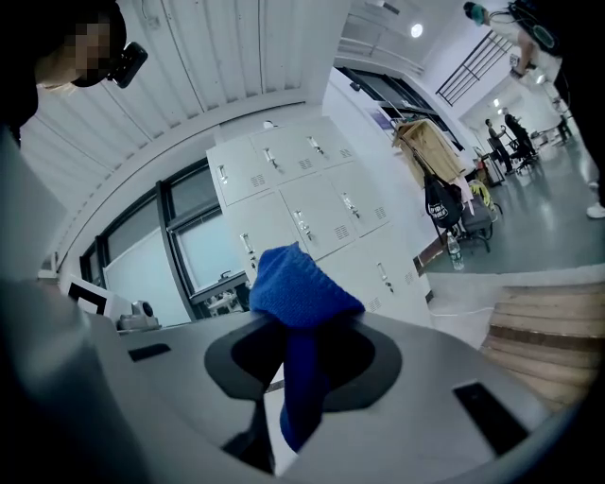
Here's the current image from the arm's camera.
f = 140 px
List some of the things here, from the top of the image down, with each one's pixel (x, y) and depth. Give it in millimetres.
1. white metal locker: [327, 140]; 843 mm
2. white metal locker: [285, 152]; 788 mm
3. white metal locker: [236, 169]; 733 mm
4. white metal locker: [354, 186]; 806 mm
5. white metal locker: [320, 218]; 747 mm
6. white metal locker: [258, 224]; 699 mm
7. white metal locker: [349, 267]; 727 mm
8. white metal locker: [406, 302]; 742 mm

